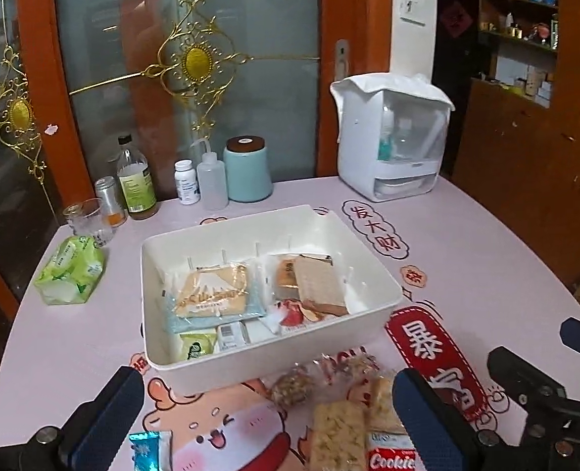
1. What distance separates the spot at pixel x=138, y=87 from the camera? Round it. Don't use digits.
Fifty-eight centimetres
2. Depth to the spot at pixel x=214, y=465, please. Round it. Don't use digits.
Twenty-six centimetres
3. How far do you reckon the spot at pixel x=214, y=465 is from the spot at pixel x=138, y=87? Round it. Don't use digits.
Seventy-two centimetres
